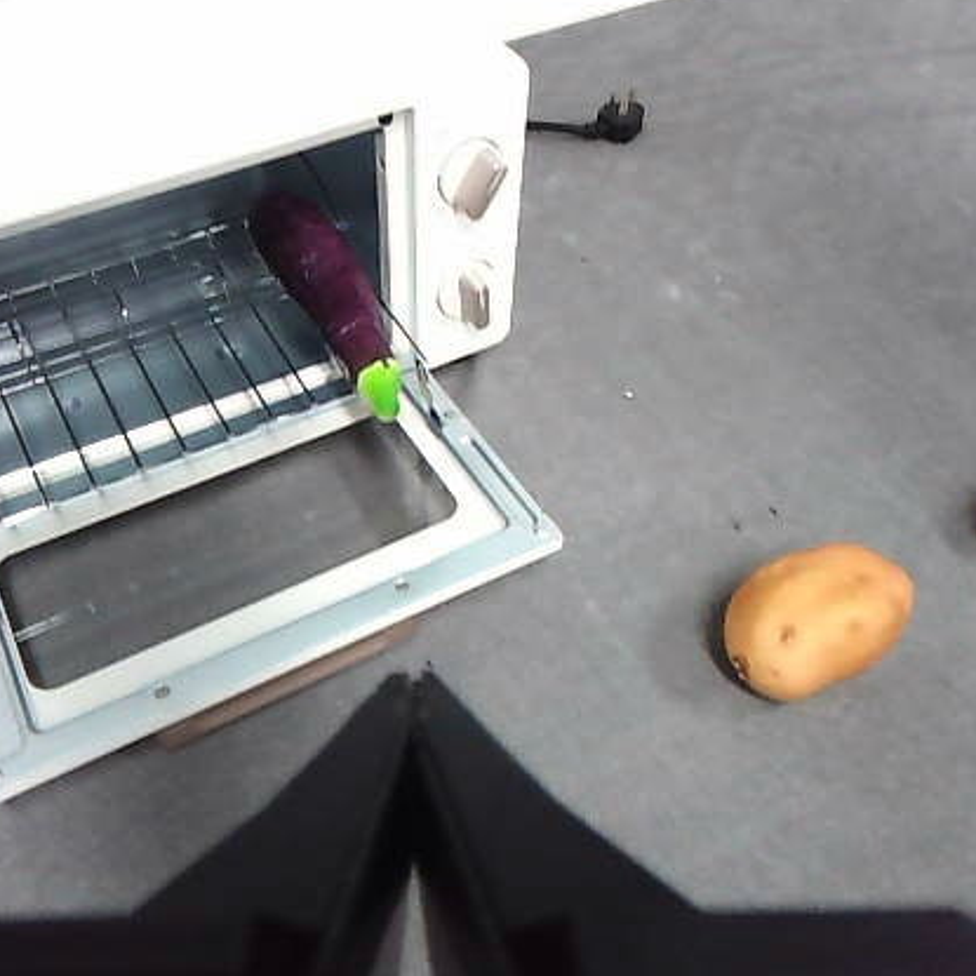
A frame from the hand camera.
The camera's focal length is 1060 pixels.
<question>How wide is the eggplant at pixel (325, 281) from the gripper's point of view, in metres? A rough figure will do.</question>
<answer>0.04 metres</answer>
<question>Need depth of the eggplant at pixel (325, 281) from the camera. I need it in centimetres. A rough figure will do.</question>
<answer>55 centimetres</answer>
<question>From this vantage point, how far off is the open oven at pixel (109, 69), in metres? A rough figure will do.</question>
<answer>0.51 metres</answer>
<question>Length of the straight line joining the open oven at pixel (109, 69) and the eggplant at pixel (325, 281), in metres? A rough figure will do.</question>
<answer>0.14 metres</answer>
